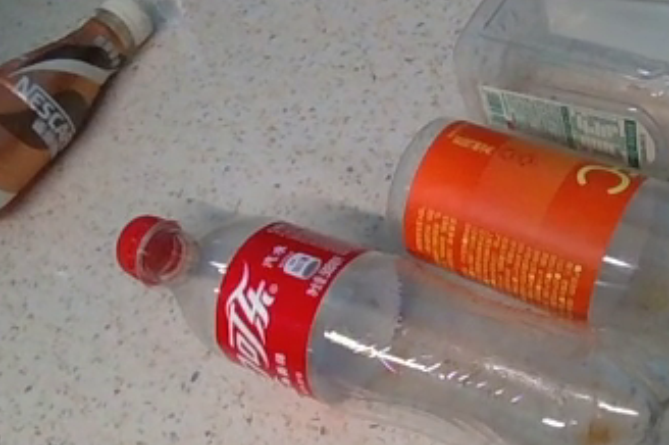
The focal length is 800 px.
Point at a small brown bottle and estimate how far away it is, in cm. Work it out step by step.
Location: (29, 121)
Opposite edges: (4, 64), (76, 136)
Size in pixels = sqrt((76 - 4)^2 + (136 - 64)^2) = 102 px
True size: about 5.4 cm
Distance = focal length * true size / size in pixels = 800 * 5.4 / 102 = 42.4 cm
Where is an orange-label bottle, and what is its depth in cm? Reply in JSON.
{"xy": [570, 233], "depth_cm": 26.7}
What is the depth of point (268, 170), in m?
0.413
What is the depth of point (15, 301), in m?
0.429
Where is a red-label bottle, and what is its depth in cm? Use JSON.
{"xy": [406, 348], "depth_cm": 28.3}
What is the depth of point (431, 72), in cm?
40.9
